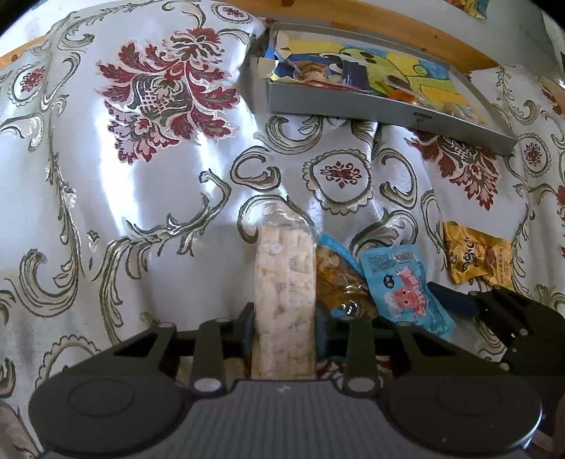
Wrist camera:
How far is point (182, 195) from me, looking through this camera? Close to 188 millimetres.
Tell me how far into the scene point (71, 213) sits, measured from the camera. I'd say 140 millimetres.
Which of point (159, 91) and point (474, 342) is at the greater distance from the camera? Point (159, 91) sits farther back.
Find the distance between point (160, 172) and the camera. Roughly 188 millimetres.
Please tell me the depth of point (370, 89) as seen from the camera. Depth: 293 millimetres.
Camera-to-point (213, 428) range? I'd estimate 44 millimetres.
